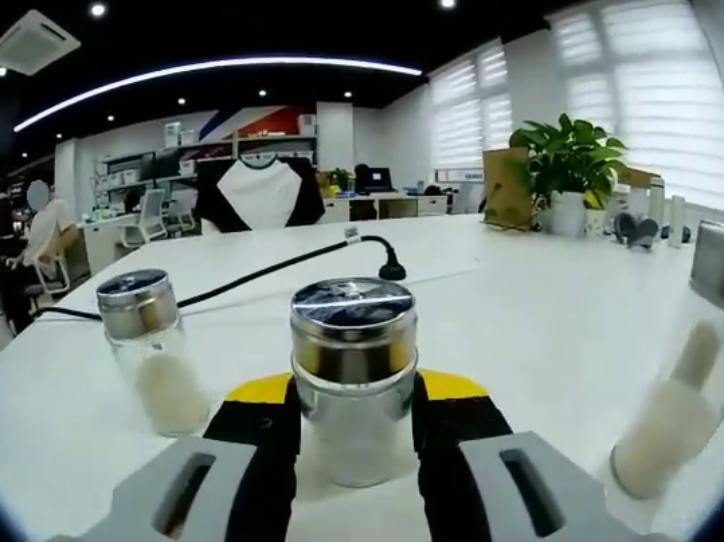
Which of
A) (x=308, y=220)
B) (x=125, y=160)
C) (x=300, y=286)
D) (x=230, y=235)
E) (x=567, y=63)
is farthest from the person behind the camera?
(x=125, y=160)

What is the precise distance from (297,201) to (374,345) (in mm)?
975

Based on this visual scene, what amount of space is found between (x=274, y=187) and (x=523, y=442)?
3.369 ft

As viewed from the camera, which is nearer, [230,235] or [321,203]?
[230,235]

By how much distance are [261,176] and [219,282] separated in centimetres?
68.5

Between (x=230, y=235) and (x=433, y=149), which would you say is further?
(x=433, y=149)

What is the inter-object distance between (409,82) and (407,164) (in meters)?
1.464

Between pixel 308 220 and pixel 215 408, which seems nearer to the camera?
pixel 215 408

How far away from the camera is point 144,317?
0.100 meters

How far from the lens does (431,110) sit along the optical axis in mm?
3677

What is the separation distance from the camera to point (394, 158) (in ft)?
16.527

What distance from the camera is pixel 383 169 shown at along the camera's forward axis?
125.20 inches

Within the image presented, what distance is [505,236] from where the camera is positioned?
655 mm

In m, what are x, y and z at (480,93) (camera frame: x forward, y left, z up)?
(2.667, -1.430, 2.091)

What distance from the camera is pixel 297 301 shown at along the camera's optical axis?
9.1cm

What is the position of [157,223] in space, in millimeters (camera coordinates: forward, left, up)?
(2339, 2114, 452)

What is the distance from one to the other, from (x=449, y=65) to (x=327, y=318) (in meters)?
4.241

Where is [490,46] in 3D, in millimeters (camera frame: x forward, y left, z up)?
(2205, -1502, 2528)

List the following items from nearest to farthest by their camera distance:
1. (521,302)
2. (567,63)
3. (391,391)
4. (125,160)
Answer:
1. (391,391)
2. (521,302)
3. (567,63)
4. (125,160)

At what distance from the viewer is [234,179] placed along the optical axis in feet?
2.871

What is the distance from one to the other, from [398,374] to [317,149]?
5076mm

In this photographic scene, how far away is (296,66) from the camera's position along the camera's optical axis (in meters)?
3.486

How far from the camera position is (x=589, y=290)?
0.288 meters
